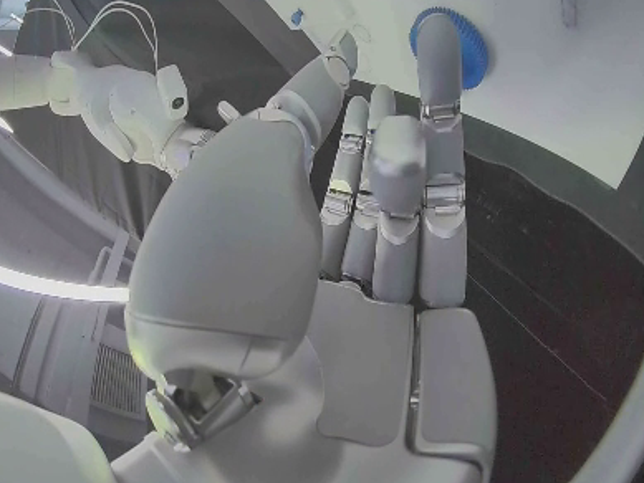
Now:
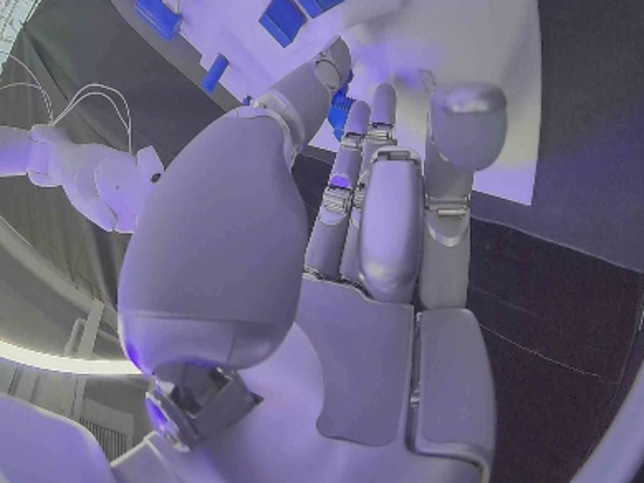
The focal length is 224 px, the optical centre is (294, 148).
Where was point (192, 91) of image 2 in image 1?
[225, 18]
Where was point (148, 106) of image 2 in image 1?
[177, 33]
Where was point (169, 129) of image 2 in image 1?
[199, 57]
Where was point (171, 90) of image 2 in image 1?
[202, 16]
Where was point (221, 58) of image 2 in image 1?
out of view
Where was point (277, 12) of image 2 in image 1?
out of view
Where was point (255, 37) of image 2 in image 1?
out of view
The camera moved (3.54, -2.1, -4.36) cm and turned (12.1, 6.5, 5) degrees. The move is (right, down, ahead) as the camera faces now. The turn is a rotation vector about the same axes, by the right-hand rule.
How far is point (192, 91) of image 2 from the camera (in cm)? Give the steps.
Match in image 1: (225, 18)
Lens distortion: too large to triangulate
Estimated depth ≈ 105.1 cm
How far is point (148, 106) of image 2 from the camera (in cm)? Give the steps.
Match in image 1: (177, 33)
Lens distortion: too large to triangulate
Estimated depth ≈ 96.7 cm
